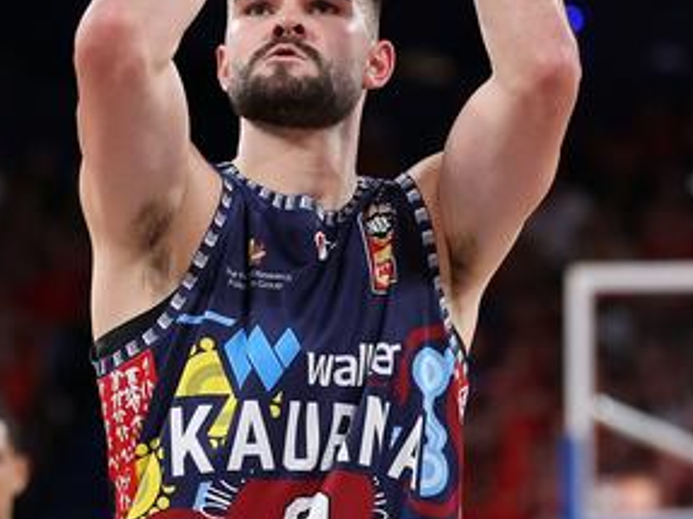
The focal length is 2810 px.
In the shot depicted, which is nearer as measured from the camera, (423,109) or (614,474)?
(614,474)

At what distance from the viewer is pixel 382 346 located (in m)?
4.26

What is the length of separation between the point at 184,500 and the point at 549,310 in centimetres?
1444

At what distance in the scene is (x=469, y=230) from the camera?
4415 mm

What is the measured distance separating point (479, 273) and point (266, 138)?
40 cm

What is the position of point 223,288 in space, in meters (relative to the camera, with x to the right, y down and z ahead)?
(-0.19, 0.04, 4.26)

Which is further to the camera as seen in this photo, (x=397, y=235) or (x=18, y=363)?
(x=18, y=363)

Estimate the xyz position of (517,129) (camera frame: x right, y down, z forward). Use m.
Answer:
(0.26, -0.20, 4.32)

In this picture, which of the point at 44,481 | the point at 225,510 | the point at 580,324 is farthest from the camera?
the point at 44,481

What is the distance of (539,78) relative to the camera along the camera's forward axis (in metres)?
4.28

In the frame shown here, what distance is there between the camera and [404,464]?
4.23 metres

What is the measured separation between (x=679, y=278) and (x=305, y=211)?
10.5 metres

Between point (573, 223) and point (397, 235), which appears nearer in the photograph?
point (397, 235)

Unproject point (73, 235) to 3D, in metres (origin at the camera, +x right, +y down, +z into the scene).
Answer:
(-1.91, -0.17, 19.68)

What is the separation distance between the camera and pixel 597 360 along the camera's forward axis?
17.8m

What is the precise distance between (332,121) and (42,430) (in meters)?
13.9

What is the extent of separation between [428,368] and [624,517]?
1042 centimetres

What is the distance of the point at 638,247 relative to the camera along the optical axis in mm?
18885

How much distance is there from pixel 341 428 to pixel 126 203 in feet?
1.52

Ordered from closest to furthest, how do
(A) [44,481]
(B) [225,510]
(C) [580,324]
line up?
(B) [225,510] < (C) [580,324] < (A) [44,481]

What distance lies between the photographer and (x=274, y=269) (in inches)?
169

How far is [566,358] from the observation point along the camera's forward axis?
18.0 m

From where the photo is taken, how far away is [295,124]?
14.3 ft
